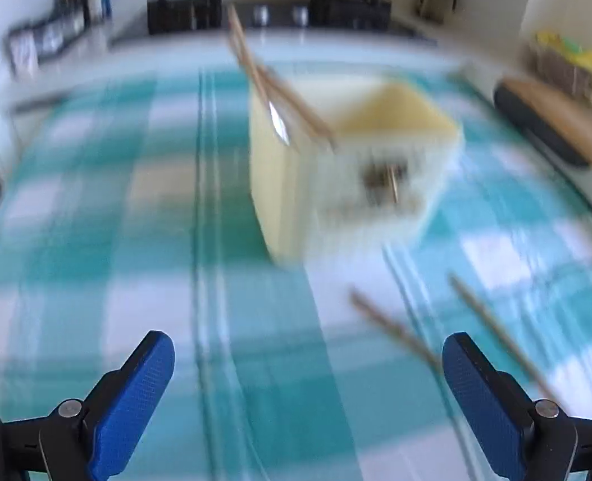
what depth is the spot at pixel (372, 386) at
24.0 cm
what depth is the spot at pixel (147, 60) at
52.9 cm
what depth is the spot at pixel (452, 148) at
24.3 cm
